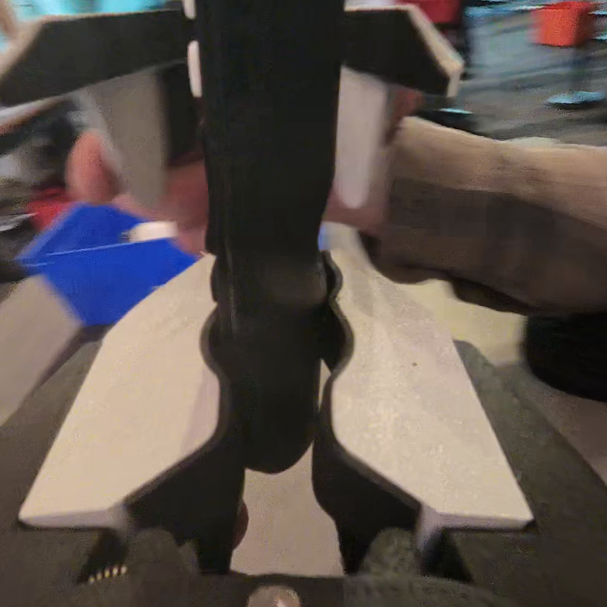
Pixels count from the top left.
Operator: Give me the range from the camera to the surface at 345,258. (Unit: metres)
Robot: 0.121 m.
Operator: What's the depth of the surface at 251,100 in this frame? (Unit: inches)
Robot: Around 2.5 in.
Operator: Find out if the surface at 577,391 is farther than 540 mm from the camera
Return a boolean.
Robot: False
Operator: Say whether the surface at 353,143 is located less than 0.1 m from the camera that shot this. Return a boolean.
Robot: False
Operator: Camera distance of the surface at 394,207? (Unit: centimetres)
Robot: It's roughly 26.3 cm from the lens.
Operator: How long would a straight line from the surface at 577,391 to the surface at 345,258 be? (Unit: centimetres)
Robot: They're about 28.2 cm apart.
